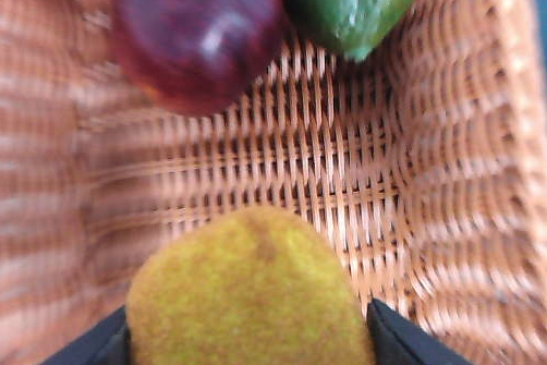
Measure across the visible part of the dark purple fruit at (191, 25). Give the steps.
Physical size ≈ 5.8 cm
Opposite edges: (112, 25), (283, 25)
Apparent size = 283 - 112 = 171 px
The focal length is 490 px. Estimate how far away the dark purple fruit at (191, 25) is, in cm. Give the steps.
Depth = focal length * physical size / apparent size = 490 * 5.8 / 171 = 16.6 cm
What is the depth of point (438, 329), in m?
0.20
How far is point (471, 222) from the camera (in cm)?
17.6
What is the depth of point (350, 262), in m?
0.21
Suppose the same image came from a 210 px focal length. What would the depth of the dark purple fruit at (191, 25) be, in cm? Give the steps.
Depth = focal length * physical size / apparent size = 210 * 5.8 / 171 = 7.1 cm
